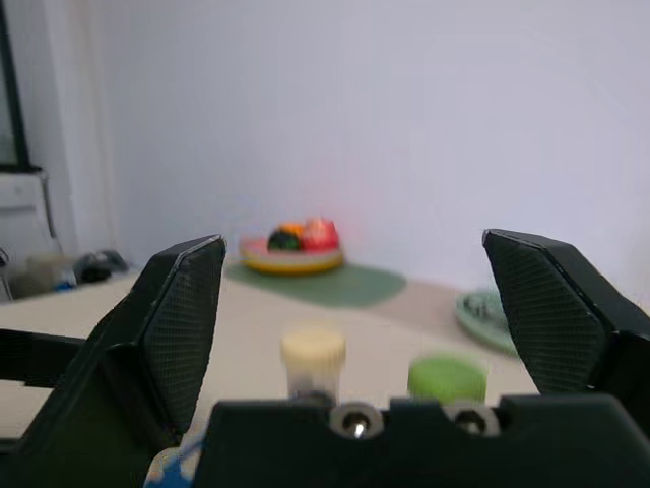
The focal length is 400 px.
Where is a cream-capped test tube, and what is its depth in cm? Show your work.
Location: (312, 351)
Opposite edges: (282, 360), (344, 365)
Apparent span = √((344 − 282)² + (365 − 360)²) = 62 px
Actual span ≈ 3.1 cm
Distance = focal length × actual span ÷ apparent span = 400 × 3.1 ÷ 62 = 20.0 cm
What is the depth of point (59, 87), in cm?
115.9
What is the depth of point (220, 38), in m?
0.874
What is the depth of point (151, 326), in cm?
6.4
